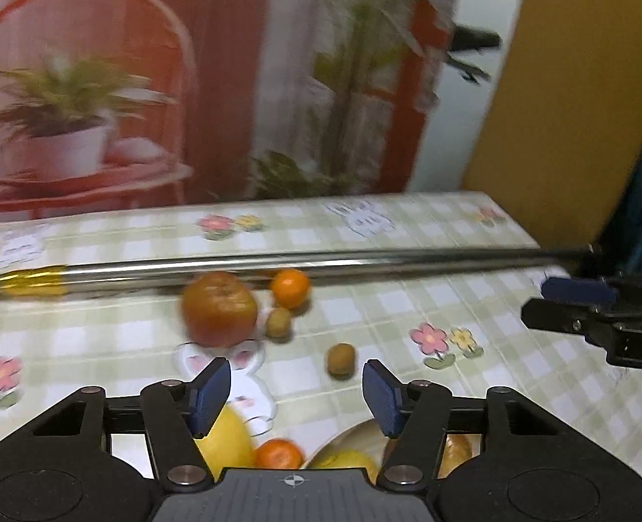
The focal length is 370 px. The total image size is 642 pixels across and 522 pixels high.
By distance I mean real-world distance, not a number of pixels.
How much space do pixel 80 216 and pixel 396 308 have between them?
39.2cm

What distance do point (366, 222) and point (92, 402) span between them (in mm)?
431

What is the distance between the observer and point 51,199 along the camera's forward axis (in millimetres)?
486

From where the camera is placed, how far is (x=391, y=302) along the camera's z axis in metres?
0.366

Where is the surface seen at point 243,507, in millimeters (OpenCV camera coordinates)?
(-12, 40, 49)

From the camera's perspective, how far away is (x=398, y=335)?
33.3 centimetres

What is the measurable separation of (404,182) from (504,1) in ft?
2.314

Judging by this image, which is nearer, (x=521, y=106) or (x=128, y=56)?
(x=128, y=56)

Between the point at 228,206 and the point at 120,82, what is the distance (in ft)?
0.856

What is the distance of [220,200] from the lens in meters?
0.654

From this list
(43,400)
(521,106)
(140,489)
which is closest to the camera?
(140,489)

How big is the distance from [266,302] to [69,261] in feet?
0.716

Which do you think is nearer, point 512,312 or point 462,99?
point 512,312

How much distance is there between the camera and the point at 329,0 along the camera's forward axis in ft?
1.599

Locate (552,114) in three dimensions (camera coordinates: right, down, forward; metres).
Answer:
(0.404, -0.257, 0.510)

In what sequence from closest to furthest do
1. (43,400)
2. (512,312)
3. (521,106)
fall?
1. (43,400)
2. (512,312)
3. (521,106)

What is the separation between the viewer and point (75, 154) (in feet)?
1.528

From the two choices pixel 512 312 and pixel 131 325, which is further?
pixel 512 312

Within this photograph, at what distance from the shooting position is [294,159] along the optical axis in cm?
66.2

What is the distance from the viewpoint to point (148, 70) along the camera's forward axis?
1.465 ft

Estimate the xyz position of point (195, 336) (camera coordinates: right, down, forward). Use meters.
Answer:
(-0.098, 0.059, 0.274)

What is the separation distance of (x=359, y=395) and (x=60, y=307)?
0.277m

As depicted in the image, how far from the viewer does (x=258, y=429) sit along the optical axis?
239 mm
